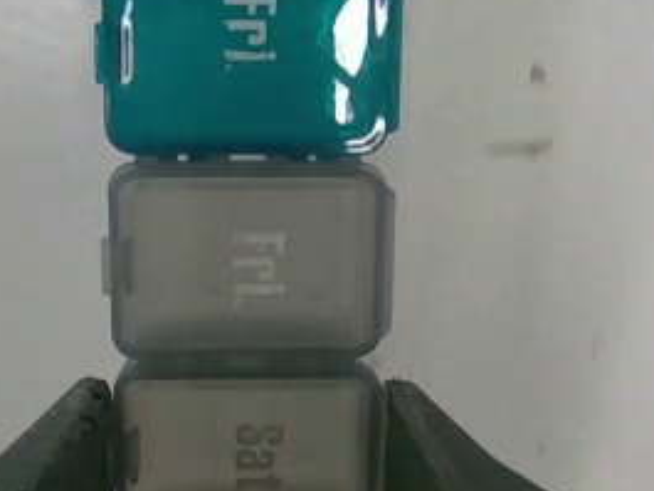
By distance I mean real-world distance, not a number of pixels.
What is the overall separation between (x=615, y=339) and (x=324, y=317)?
0.117m

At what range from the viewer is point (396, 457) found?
0.426ft

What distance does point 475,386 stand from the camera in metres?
0.221

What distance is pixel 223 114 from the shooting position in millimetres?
129

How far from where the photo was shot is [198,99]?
128 millimetres

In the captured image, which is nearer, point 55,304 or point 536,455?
point 55,304

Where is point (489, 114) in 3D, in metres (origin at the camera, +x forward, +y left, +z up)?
(0.214, -0.035, 0.028)

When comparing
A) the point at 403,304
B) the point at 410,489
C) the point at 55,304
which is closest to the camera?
the point at 410,489

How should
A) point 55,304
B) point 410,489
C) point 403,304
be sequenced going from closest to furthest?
1. point 410,489
2. point 55,304
3. point 403,304

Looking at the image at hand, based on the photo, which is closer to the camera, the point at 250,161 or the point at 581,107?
the point at 250,161

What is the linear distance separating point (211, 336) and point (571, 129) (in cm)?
11.8

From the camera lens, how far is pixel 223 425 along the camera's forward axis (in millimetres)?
135

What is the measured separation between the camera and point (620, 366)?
231 mm

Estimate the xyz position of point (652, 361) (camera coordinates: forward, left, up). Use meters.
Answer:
(0.233, -0.077, -0.028)

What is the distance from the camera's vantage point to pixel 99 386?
13.9 cm

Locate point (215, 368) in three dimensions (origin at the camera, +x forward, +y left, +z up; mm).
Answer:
(135, 16, -18)

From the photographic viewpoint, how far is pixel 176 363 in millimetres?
134

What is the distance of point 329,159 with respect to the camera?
134mm

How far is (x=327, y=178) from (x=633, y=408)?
0.133 meters

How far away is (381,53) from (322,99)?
0.034 ft

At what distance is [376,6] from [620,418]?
0.141 meters

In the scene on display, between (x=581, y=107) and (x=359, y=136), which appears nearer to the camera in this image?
(x=359, y=136)
